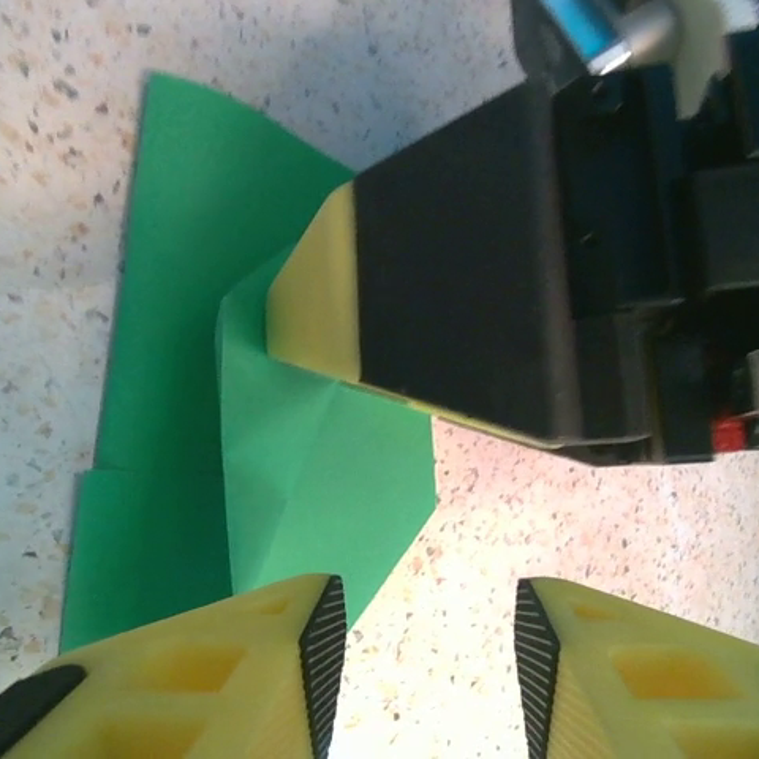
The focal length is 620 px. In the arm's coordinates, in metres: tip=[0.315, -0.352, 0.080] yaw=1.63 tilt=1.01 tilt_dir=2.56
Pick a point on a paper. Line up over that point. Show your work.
Paper: at (177, 317)
Spot straight below the gripper: (236, 586)
Gap right in the image ~ -0.019 m
Gap up in the image ~ 0.060 m
Image right, in the arm's axes = (cos(yaw), sin(yaw)) = (cos(1.63), sin(1.63)) = (-0.059, 0.998)
Image up, in the arm's axes = (-sin(yaw), cos(yaw)) = (-0.998, -0.059)
Move = gap right * image right + gap up * image up = -0.019 * (-0.059, 0.998) + 0.060 * (-0.998, -0.059) = (-0.059, -0.023) m
Goal = tip + move = (0.315, -0.352) + (-0.059, -0.023) = (0.256, -0.375) m
Distance to move = sqrt((-0.059)**2 + (-0.023)**2) = 0.063 m
Lined up already (within 0.02 m)? 0.063 >= 0.02, so no
